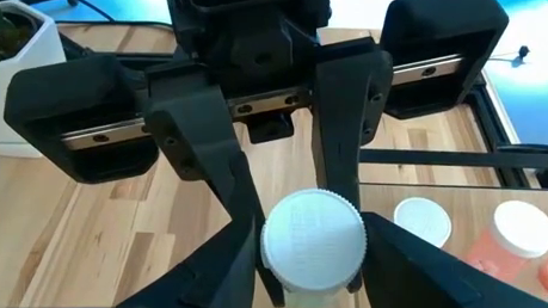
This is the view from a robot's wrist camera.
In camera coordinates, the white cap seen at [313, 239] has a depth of 0.097 meters.
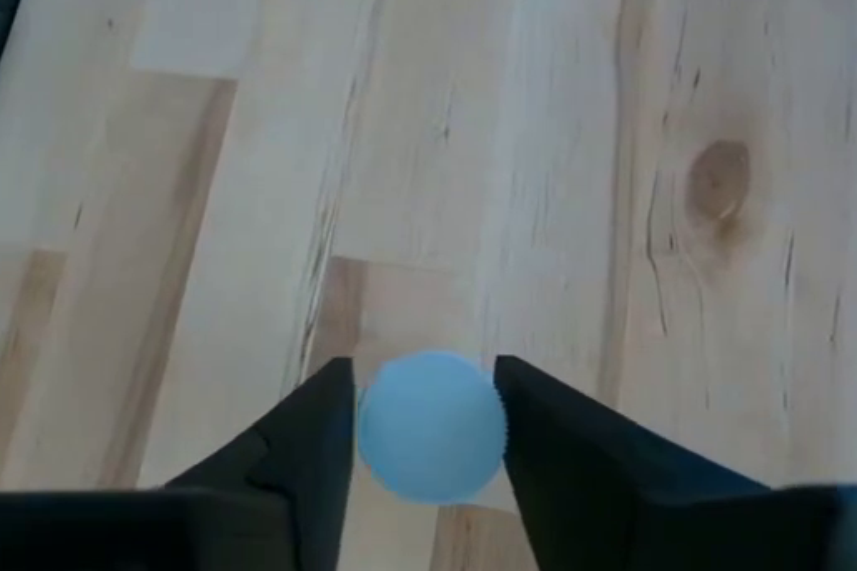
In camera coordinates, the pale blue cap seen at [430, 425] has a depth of 0.092 meters.
